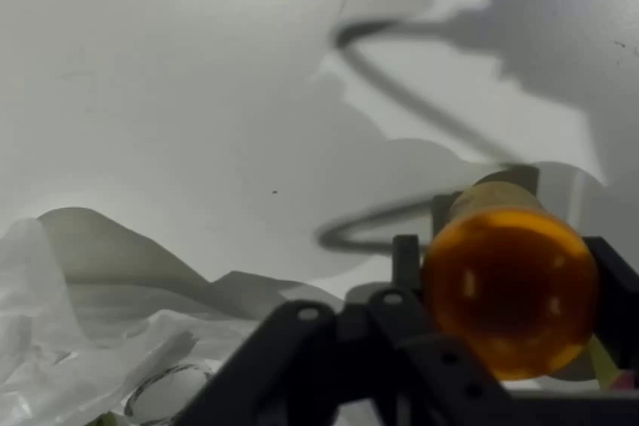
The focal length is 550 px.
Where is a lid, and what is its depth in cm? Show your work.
Location: (510, 296)
Edge pixels: (446, 225), (583, 346)
Size in pixels = √((583 − 446)² + (346 − 225)²) = 183 px
Physical size ≈ 4.9 cm
Distance from the camera = focal length × physical size / size in pixels = 550 × 4.9 / 183 = 14.7 cm
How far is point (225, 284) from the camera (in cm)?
24.6
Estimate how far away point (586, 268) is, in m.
0.148
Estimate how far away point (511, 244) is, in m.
0.148
